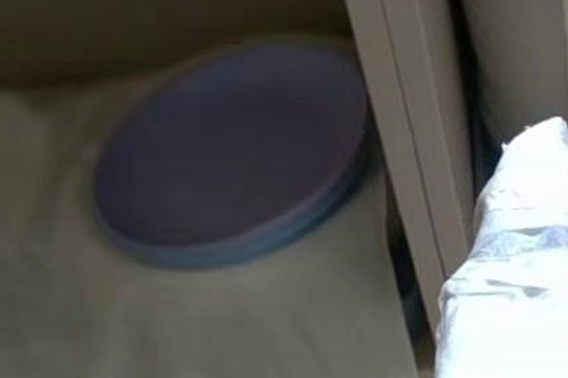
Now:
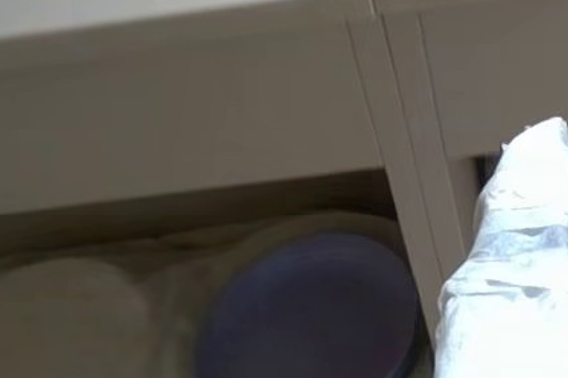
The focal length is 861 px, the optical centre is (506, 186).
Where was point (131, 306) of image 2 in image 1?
[30, 135]
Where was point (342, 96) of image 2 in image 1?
out of view
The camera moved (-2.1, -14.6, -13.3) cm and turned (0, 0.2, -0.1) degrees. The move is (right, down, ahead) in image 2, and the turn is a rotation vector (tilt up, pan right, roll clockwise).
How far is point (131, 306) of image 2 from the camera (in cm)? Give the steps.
Same point in image 1: (30, 135)
Lens distortion: small
Corrected for the turn = (30, 135) rotated by (0, -0.2, 0.1) degrees = (26, 134)
Parallax in y = 134 − 306 = -172 px
Pixels from centre = 134 − 186 = -52 px
Depth = (focal length × move down − pixels from centre × move ahead) / parallax = (861 × (-14.6) − (-52) × (-13.3)) / (-172) = (-12570.6 − 691.6) / (-172) = -13262.2 / (-172) = 77.1 cm
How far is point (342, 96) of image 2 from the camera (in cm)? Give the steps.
Same point in image 1: out of view, so can't triangulate
Depth by eye ≈ 37.4 cm
